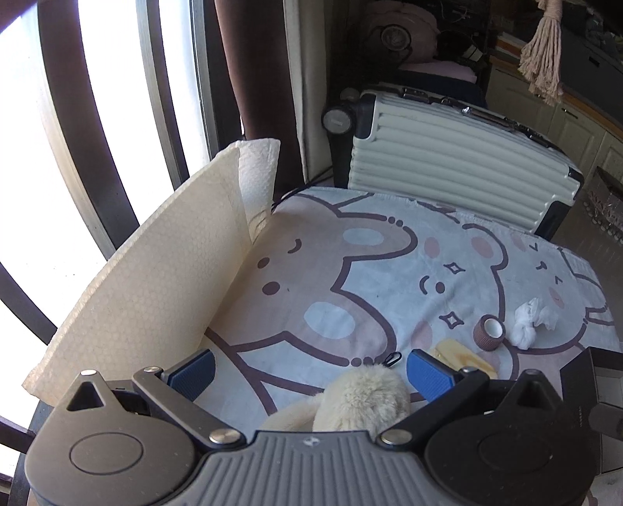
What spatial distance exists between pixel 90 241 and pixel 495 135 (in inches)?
25.55

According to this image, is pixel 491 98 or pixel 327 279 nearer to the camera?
pixel 327 279

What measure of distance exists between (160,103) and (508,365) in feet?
1.931

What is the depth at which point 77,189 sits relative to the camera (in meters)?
0.222

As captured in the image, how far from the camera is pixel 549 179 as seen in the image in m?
0.390

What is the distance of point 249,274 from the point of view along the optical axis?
42.5 cm

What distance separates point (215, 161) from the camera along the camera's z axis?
0.350 metres

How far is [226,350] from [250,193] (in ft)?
0.832

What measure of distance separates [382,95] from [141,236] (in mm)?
453

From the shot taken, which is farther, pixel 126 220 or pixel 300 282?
pixel 300 282

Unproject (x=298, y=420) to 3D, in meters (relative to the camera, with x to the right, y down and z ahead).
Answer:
(-0.012, 0.124, 0.247)

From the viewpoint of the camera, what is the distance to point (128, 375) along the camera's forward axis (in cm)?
24.4

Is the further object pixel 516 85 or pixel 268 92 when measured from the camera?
pixel 516 85

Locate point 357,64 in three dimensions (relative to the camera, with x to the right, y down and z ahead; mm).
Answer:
(114, -551, 565)

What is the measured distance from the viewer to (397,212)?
0.496 metres

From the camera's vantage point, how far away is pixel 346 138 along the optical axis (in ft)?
1.569

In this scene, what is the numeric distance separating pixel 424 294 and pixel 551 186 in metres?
0.373

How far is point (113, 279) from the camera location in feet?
0.755

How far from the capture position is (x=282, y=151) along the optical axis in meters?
0.483

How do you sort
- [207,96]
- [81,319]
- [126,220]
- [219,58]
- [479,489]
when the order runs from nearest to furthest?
1. [479,489]
2. [81,319]
3. [126,220]
4. [219,58]
5. [207,96]

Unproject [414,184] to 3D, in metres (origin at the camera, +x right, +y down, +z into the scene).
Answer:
(0.195, -0.191, 0.502)

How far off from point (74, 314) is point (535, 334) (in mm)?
539

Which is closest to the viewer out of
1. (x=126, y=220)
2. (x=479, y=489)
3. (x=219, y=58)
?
(x=479, y=489)
